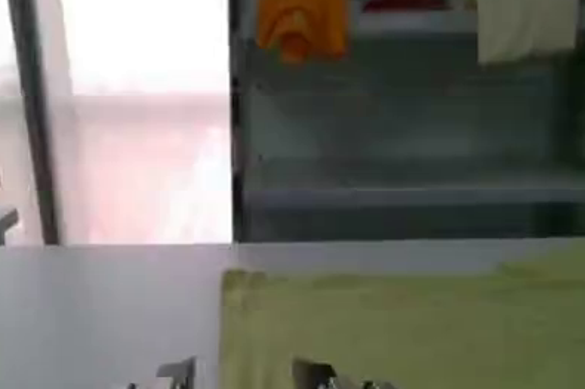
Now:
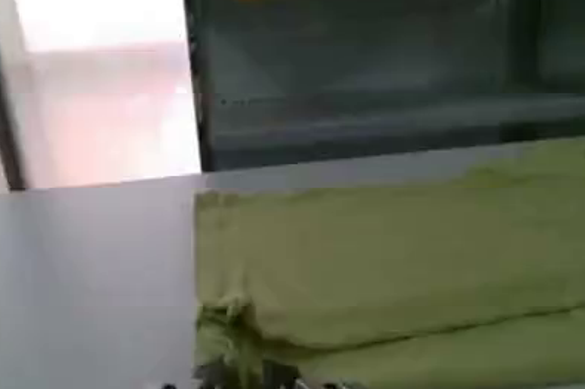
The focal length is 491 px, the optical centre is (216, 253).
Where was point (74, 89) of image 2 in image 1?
[115, 133]
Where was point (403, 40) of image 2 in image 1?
[443, 111]
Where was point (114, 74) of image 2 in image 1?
[155, 122]
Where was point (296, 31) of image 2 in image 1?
[337, 95]
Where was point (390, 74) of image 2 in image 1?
[428, 143]
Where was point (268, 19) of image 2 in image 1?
[310, 82]
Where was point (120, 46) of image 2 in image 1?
[164, 96]
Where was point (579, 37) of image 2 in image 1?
out of view
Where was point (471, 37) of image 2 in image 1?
[512, 113]
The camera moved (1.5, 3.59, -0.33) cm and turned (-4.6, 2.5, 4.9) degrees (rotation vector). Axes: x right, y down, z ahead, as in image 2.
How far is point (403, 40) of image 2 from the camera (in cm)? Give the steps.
In image 1: (443, 111)
Lens distortion: small
Without the rotation = (443, 111) rotated by (4.6, -2.5, -4.9) degrees = (409, 52)
Shift in y = 52 - 40 = 12 px
Pixels from centre = 52 - 253 = -201 px
Depth = (focal length · move down - pixels from centre · move ahead) / shift = (491 · 3.59 - (-201) · (-0.33)) / 12 = (1762.69 - 66.33) / 12 = 1696.36 / 12 = 141.4 cm
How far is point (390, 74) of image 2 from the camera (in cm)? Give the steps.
In image 1: (428, 143)
Lens distortion: small
Without the rotation = (428, 143) rotated by (4.6, -2.5, -4.9) degrees = (396, 86)
Shift in y = 86 - 74 = 12 px
Pixels from centre = 86 - 253 = -167 px
Depth = (focal length · move down - pixels from centre · move ahead) / shift = (491 · 3.59 - (-167) · (-0.33)) / 12 = (1762.69 - 55.11) / 12 = 1707.58 / 12 = 142.3 cm
